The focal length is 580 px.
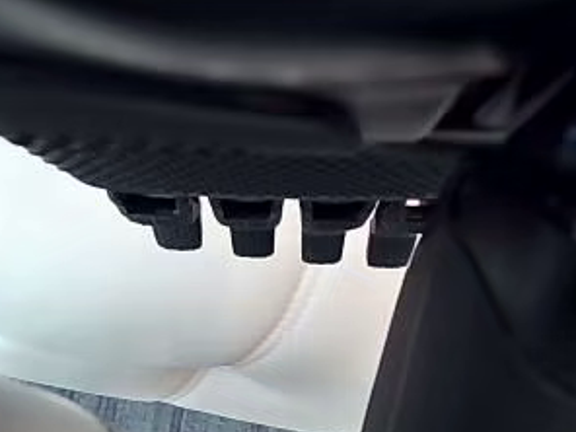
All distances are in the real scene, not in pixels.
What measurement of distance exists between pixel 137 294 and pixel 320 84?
0.255 meters

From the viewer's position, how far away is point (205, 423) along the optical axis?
655 mm

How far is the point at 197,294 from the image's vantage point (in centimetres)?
29.2

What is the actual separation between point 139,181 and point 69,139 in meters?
0.016

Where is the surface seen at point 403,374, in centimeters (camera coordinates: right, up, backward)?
(1.3, -1.8, -6.3)

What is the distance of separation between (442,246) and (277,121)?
0.068 ft

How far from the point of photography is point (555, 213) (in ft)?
0.169

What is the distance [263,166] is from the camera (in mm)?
70

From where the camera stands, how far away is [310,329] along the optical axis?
314mm

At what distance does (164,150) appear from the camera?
0.214 ft

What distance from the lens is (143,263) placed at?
276 mm

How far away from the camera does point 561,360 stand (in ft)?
0.161

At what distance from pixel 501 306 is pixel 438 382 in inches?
0.42

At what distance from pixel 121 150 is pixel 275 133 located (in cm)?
1.8

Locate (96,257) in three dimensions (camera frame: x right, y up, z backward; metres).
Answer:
(-0.089, -0.020, -0.274)

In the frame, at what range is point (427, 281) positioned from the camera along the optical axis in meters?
0.061

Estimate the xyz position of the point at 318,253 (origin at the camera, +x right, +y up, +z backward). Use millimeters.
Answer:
(8, -11, -163)
